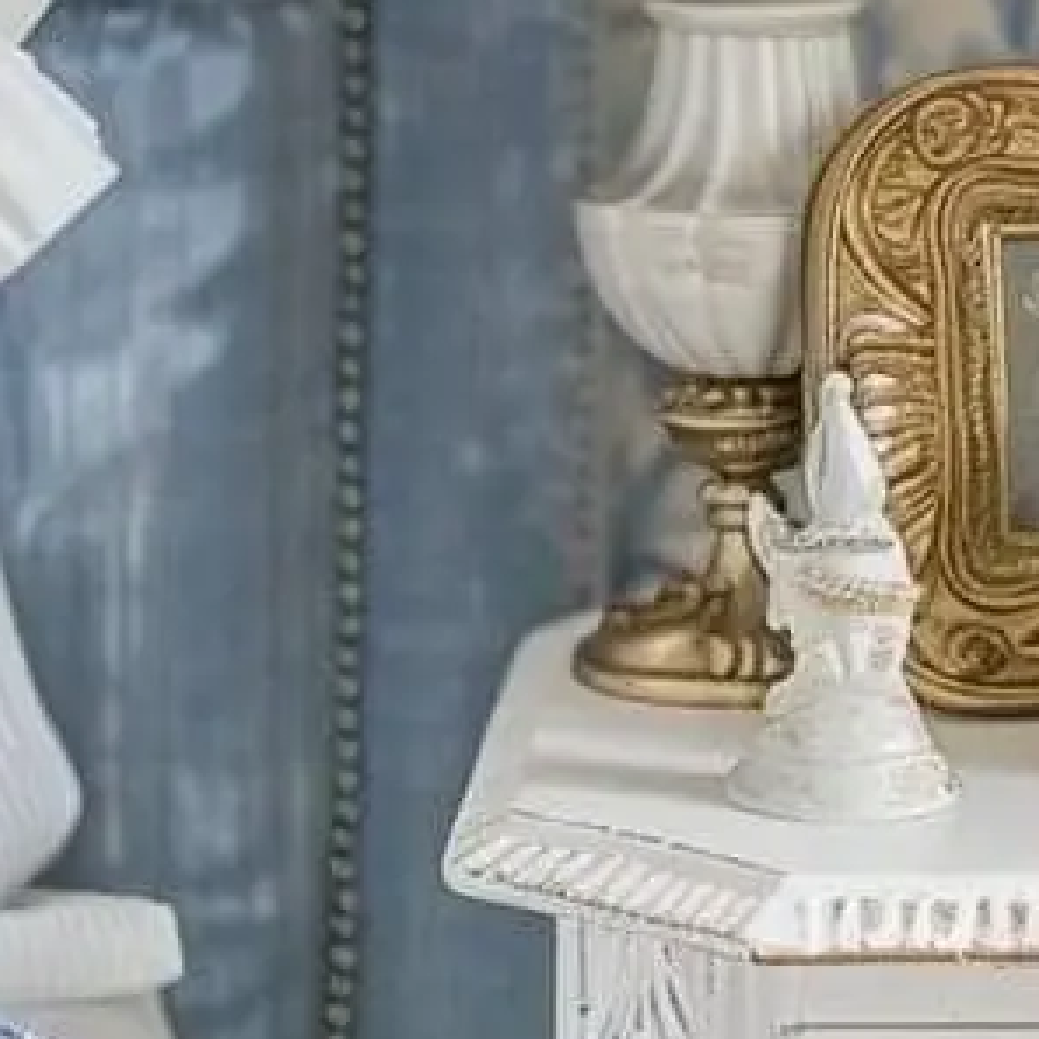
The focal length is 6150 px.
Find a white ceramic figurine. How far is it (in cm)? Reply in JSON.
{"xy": [841, 645], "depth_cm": 181.5}
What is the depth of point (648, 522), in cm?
218.0
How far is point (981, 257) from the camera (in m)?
1.931
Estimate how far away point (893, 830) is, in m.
1.799
